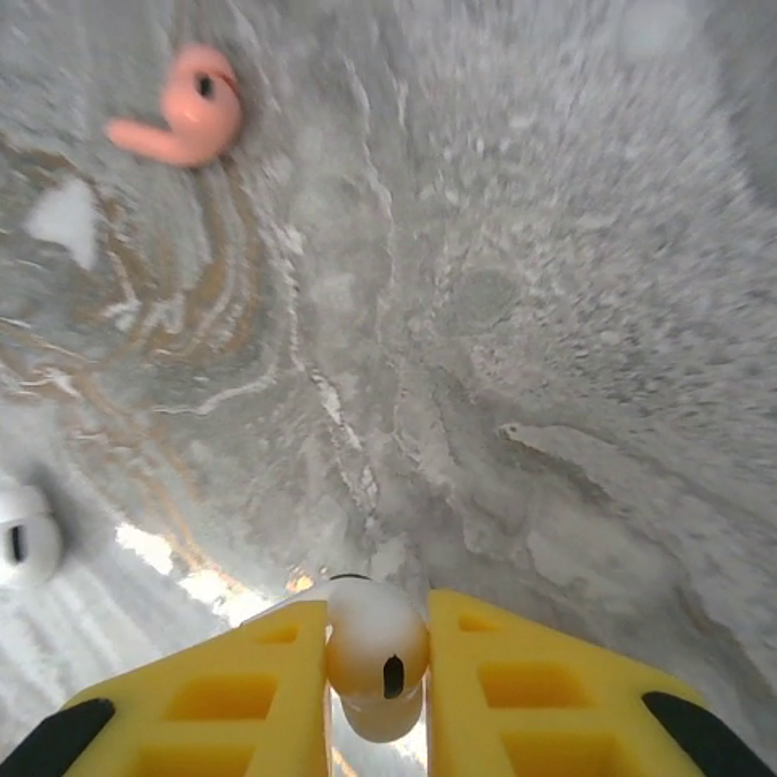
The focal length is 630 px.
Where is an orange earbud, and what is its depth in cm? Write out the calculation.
Position in the image: (182, 114)
Endpoints: (147, 156), (233, 70)
Size in the image = sqrt((233 - 147)**2 + (156 - 70)**2) = 122 px
Actual size ~ 2.5 cm
Distance = focal length * actual size / size in the image = 630 * 2.5 / 122 = 12.9 cm
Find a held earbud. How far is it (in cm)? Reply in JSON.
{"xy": [376, 656], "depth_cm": 8.0}
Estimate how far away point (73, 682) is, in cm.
14.3
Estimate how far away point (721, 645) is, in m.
0.10
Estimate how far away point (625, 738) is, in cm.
5.7
